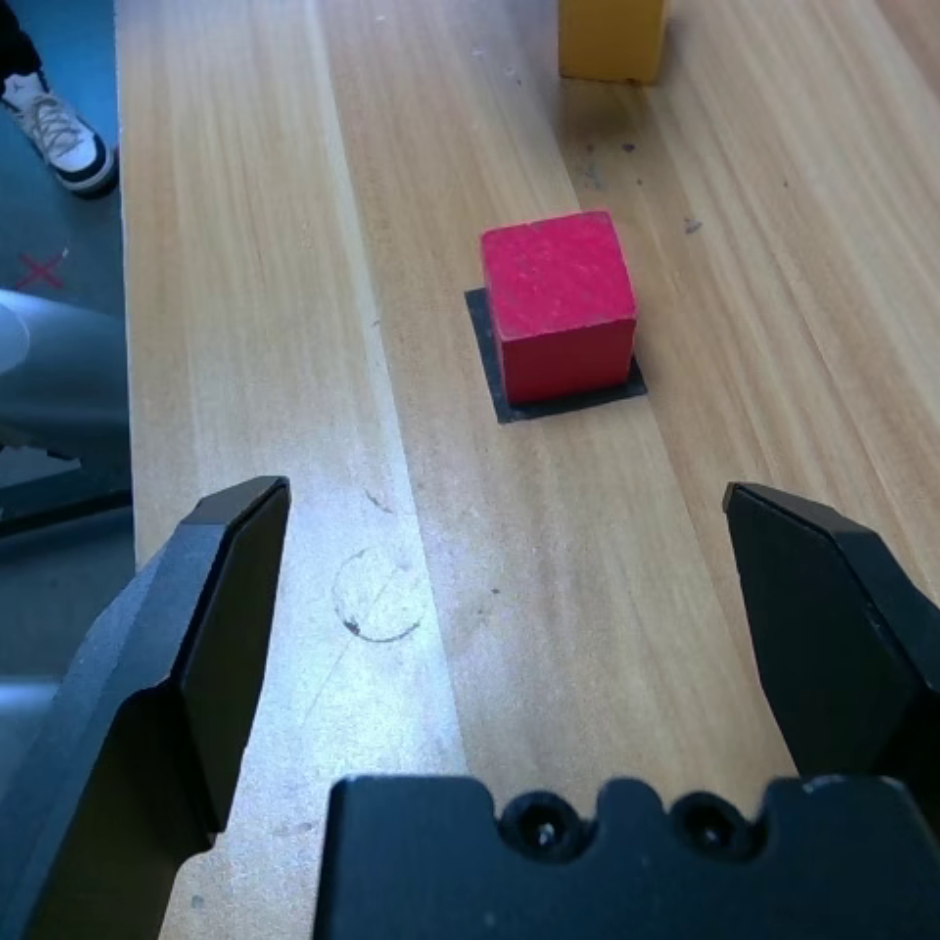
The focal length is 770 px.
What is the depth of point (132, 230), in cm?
30.1
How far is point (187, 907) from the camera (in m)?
0.202
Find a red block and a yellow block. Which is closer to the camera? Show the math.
Red block: pixel (557, 275), depth ≈ 22.2 cm
Yellow block: pixel (608, 38), depth ≈ 28.5 cm
Compare the depths: 22.2 < 28.5
Closer to the camera: red block
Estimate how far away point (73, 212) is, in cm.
146.8
